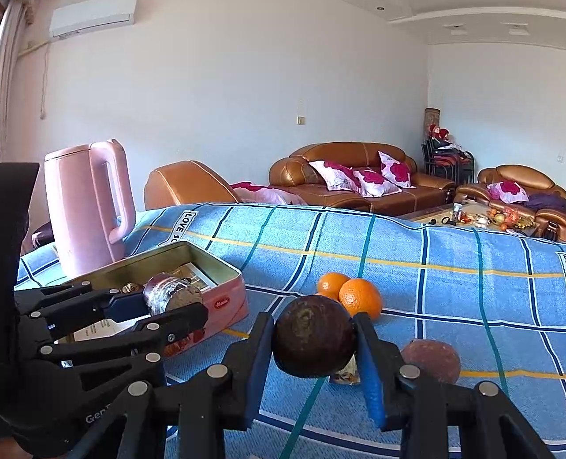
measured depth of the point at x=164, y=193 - 125.3 centimeters
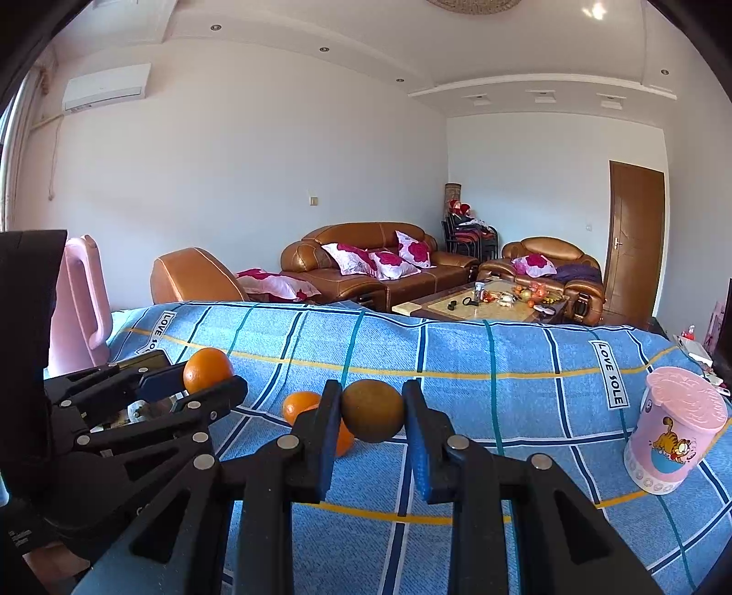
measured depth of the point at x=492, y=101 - 283.3 centimeters
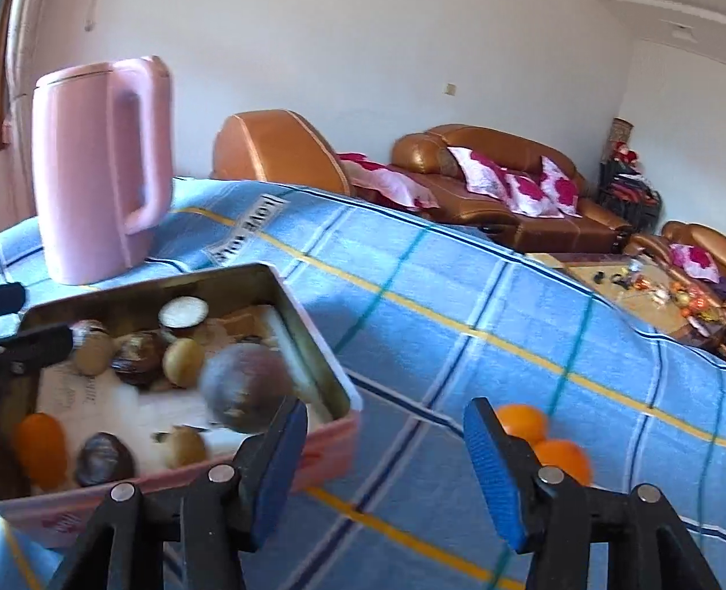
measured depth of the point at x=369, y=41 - 186.7 centimeters
